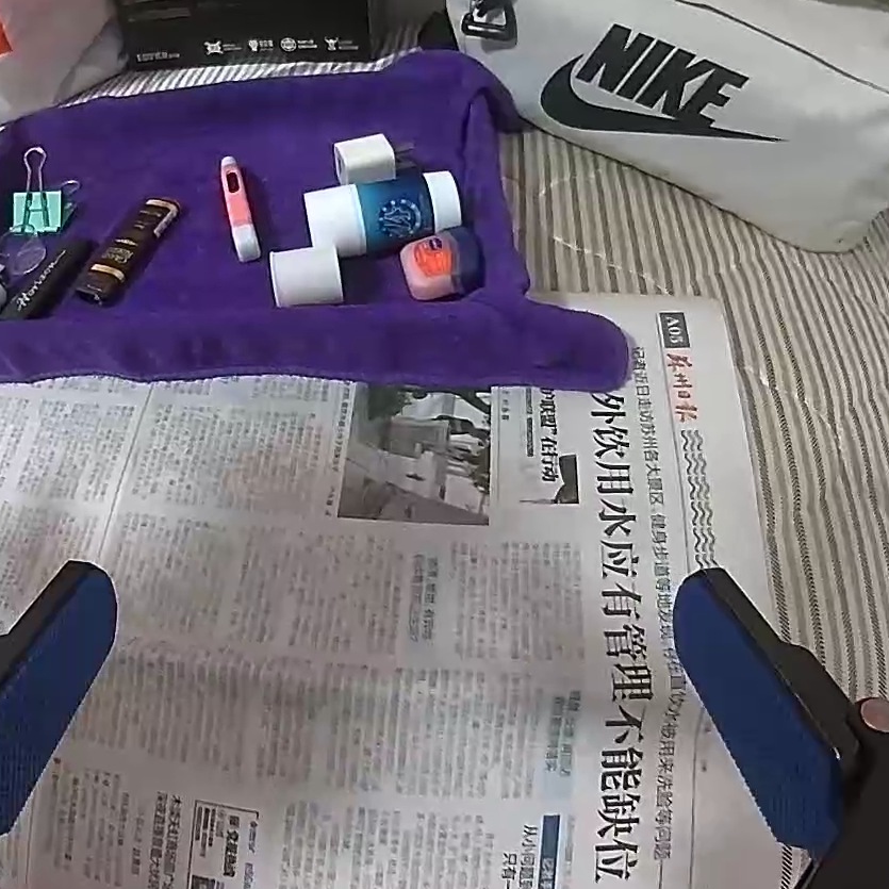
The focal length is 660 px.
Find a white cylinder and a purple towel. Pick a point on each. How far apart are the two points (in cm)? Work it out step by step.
White cylinder: pixel (303, 275), depth ≈ 29.6 cm
Purple towel: pixel (202, 313), depth ≈ 27.5 cm
Difference across the image ≈ 4.6 cm
Depth difference = 29.6 - 27.5 = 2.1 cm
Distance = √(difference across the image² + depth difference²) = √(4.6² + 2.1²) = 5.1 cm
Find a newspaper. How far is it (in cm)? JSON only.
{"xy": [392, 764], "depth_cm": 19.6}
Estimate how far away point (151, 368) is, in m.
0.29
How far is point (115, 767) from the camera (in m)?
0.19
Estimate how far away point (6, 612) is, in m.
0.23
